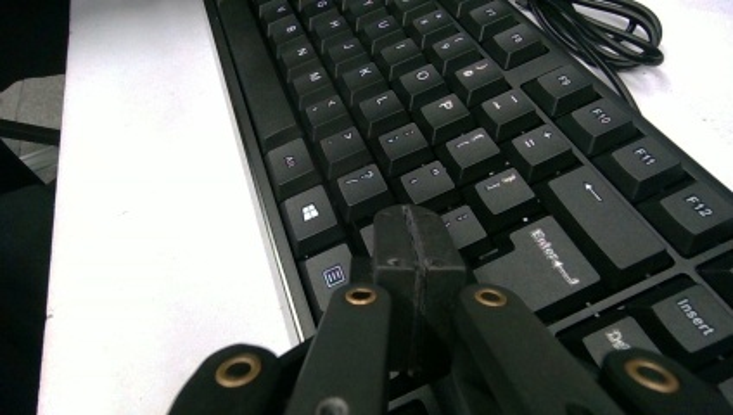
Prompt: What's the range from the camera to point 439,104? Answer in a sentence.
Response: Point 439,104 appears at a camera distance of 13.5 cm.

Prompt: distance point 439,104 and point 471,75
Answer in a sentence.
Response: The estimated distance from point 471,75 to point 439,104 is 1.8 cm.

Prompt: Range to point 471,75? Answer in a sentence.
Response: In camera coordinates, point 471,75 has a depth of 13.9 cm.

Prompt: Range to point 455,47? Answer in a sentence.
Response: The image puts point 455,47 at a depth of 14.8 cm.

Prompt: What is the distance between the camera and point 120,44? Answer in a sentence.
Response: Relative to the camera, point 120,44 sits at a depth of 22.9 cm.

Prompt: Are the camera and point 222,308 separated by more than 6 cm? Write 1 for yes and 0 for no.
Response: 1

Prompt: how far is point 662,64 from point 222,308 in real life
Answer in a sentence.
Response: Measured point to point, point 222,308 and point 662,64 are 19.8 cm apart.

